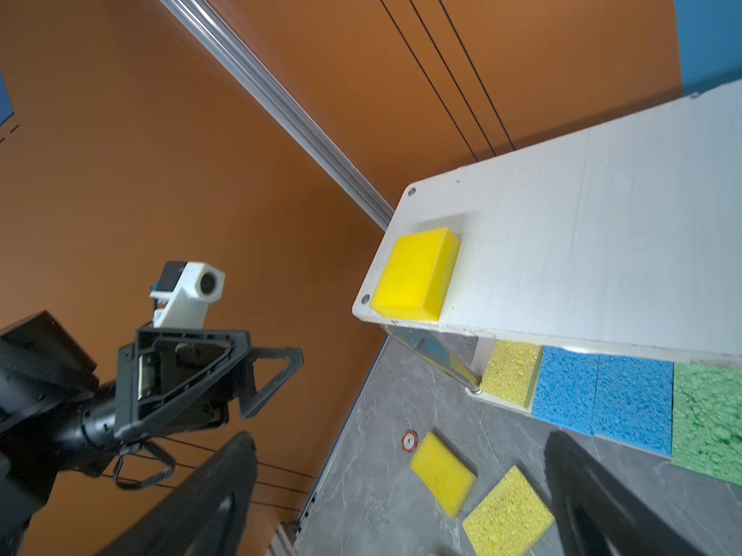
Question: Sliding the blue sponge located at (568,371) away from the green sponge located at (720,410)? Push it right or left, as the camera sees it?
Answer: left

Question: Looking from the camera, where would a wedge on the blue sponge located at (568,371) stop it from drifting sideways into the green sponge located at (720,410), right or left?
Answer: right

